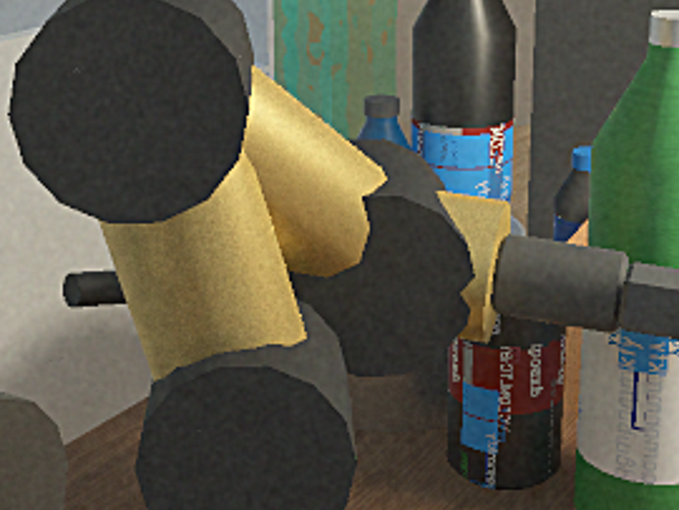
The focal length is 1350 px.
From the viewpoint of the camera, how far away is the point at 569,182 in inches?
44.64

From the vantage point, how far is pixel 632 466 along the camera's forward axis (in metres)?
0.807

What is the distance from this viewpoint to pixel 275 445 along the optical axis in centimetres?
62.0

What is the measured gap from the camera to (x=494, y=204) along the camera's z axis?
2.358 ft

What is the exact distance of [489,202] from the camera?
72.2cm

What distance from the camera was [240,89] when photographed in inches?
22.13

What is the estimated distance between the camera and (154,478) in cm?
62.3
